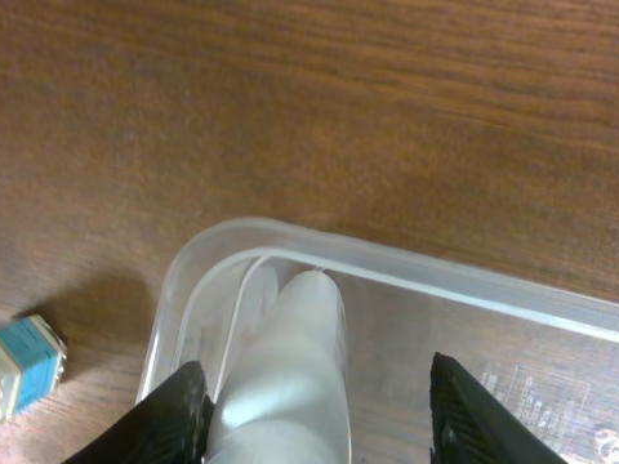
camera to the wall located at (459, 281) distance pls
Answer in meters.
about 0.178 m
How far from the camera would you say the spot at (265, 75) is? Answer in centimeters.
about 18.3 cm
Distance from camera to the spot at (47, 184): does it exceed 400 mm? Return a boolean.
false
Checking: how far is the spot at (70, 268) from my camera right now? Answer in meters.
about 0.205 m
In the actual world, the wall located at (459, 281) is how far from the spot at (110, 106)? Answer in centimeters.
about 17.8 cm
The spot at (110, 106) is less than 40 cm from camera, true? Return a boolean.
true
